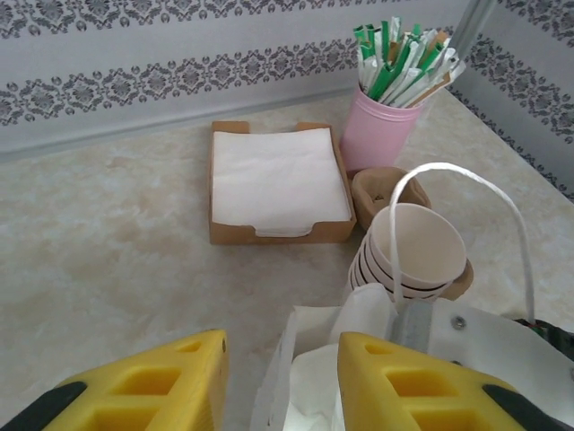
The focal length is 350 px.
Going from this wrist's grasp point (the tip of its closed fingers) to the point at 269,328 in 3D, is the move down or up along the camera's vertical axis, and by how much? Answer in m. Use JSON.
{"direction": "down", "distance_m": 0.106}

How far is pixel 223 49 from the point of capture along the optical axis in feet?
2.028

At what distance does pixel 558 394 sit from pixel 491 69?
841 mm

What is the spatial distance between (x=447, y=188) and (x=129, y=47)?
58.7 centimetres

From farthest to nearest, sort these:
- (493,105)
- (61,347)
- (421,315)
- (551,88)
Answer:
(493,105) > (551,88) > (61,347) > (421,315)

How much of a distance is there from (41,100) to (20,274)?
280 mm

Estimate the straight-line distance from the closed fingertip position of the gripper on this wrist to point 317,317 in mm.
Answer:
97

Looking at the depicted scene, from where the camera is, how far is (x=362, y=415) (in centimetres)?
6.9

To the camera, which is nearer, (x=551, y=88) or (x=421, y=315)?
(x=421, y=315)

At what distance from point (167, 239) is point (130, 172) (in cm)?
14.9

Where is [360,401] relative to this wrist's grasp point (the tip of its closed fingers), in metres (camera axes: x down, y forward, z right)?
(0.003, -0.023, 0.015)

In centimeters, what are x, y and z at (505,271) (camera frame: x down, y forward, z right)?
(8.2, 54.2, 34.8)

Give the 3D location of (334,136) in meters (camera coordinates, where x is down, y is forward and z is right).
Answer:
(-0.139, 0.598, 0.090)

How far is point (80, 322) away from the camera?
1.414 feet

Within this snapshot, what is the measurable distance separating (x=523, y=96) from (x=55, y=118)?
0.912m

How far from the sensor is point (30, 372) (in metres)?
0.394

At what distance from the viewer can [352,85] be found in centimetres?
80.8

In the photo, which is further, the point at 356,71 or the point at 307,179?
the point at 356,71

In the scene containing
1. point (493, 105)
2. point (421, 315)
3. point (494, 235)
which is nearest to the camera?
point (421, 315)

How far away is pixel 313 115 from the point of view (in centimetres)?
71.7

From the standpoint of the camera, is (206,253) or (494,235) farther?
(494,235)

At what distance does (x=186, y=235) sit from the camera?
0.519 meters

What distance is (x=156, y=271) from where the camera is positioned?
0.481m

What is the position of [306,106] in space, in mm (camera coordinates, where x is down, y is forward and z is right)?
(-233, 733, 53)

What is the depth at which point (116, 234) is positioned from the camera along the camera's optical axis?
508 millimetres

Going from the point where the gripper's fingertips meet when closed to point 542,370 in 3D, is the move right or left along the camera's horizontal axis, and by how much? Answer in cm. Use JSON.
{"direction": "right", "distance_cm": 11.5}

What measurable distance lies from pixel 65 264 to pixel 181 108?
1.154 ft
